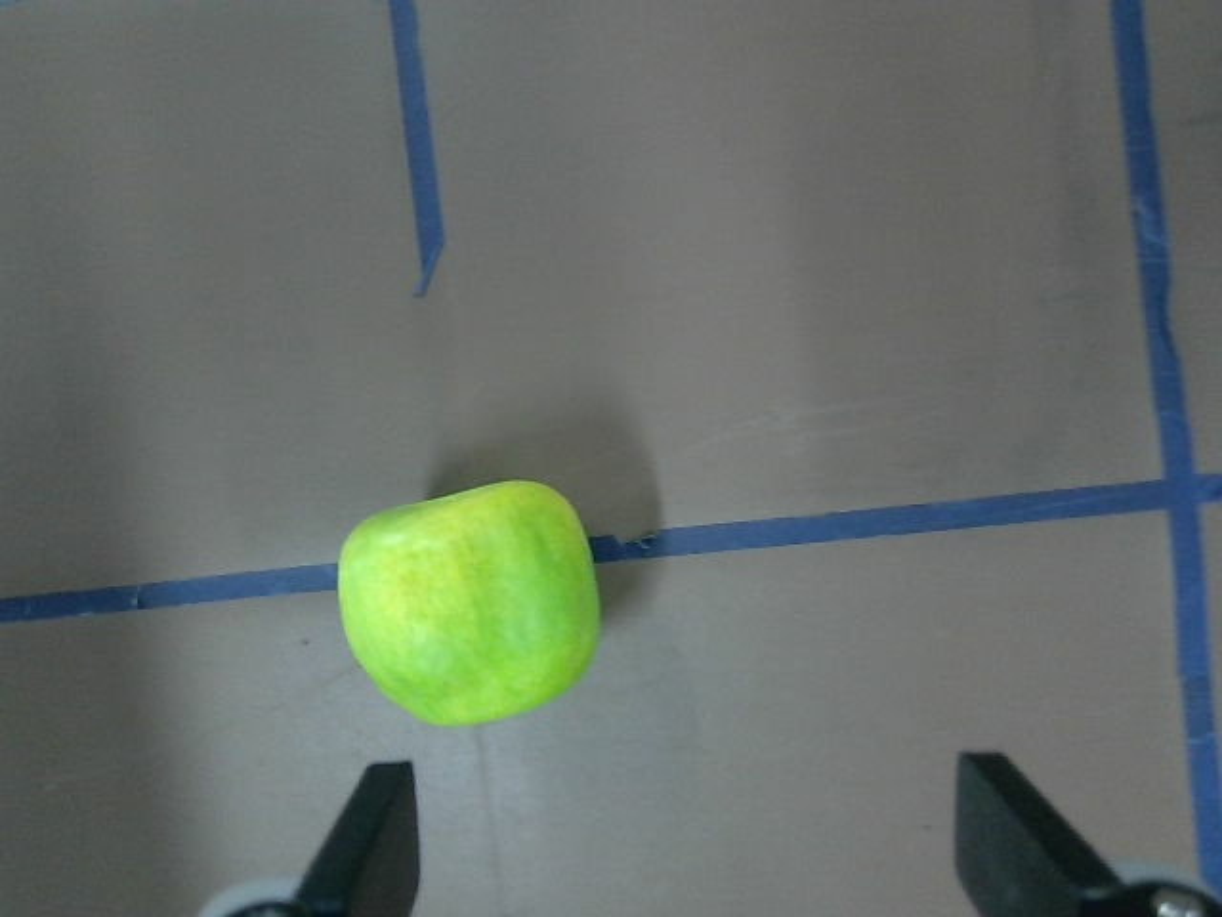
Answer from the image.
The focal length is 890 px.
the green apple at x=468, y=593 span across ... 7.7 centimetres
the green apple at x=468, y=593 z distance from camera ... 25.6 centimetres
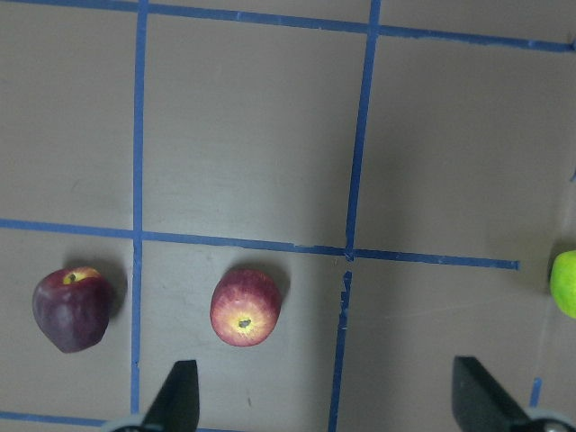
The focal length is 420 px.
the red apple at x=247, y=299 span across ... 7.0 centimetres
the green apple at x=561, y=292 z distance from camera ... 43.4 centimetres
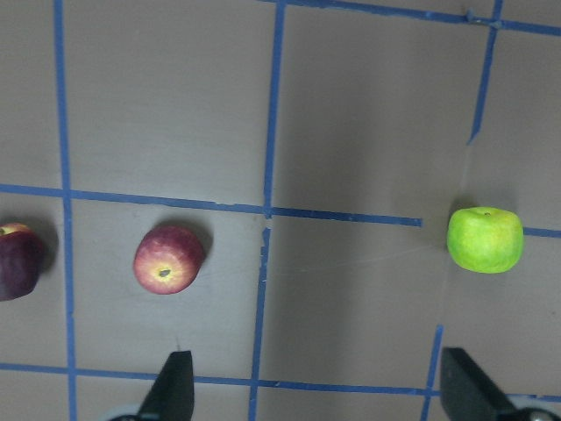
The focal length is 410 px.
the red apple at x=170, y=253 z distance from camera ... 44.1 centimetres
